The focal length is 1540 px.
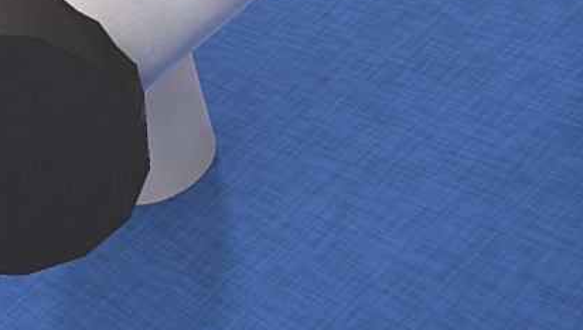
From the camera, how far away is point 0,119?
45.6 cm

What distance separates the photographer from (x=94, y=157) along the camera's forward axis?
46.9 centimetres

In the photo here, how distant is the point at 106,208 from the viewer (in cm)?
48.2

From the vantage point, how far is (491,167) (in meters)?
0.668

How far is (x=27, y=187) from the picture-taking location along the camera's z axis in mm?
473

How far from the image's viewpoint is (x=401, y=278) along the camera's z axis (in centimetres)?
63.5

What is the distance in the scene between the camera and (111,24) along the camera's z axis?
469mm

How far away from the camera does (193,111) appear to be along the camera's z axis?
0.708m
